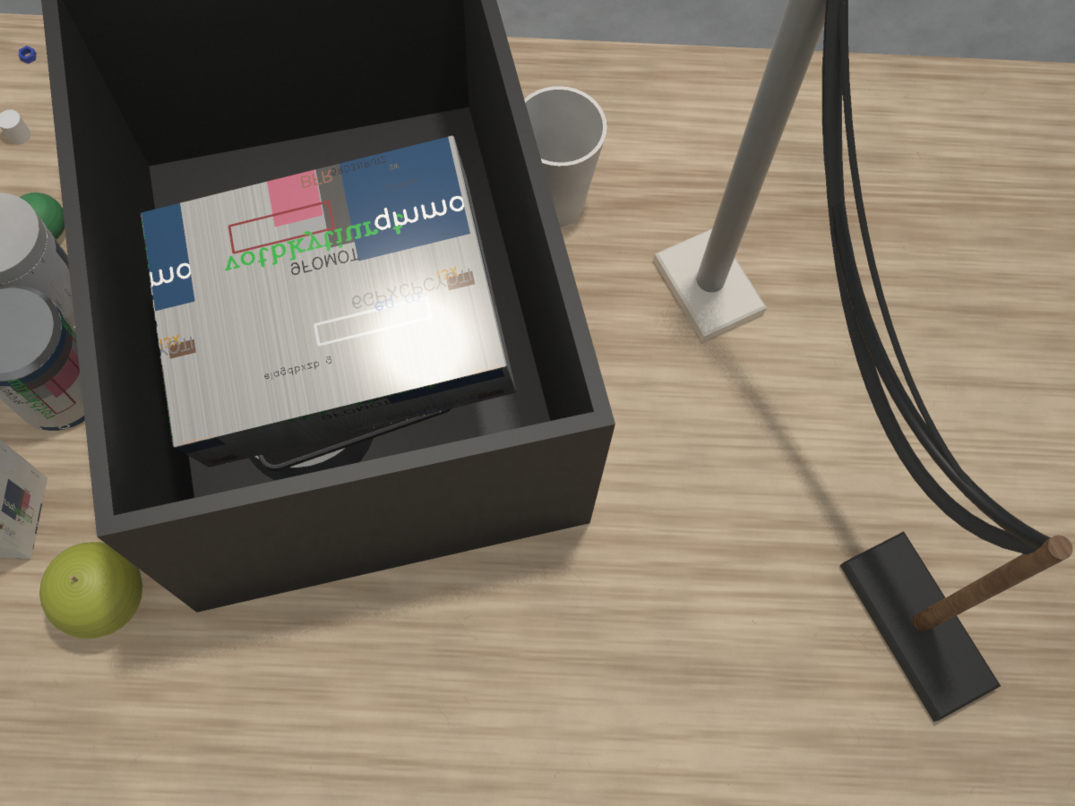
Q1. From the camera's point of view, is the box at 323,304 more than 40 centimeters away?
(1) No
(2) Yes
A1. (2) Yes

Q2. From the camera's point of view, is the cup at 567,140 more than 40 centimeters away?
(1) No
(2) Yes
A2. (2) Yes

Q3. From the camera's point of view, is pixel 780,43 more than 100 centimeters away?
(1) Yes
(2) No
A3. (2) No

Q4. From the camera's point of view, is pixel 423,370 more than 30 centimeters away?
(1) Yes
(2) No
A4. (1) Yes

